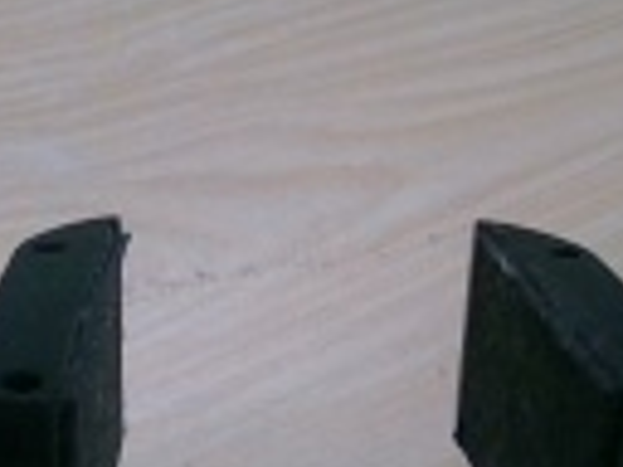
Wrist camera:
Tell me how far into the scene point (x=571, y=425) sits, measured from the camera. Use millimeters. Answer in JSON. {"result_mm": 88}
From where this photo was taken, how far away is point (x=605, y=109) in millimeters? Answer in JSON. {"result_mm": 321}
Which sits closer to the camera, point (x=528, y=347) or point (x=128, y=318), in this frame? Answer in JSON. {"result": "point (x=528, y=347)"}
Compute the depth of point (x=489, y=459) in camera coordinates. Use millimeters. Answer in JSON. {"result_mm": 110}
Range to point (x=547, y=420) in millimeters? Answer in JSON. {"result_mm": 93}
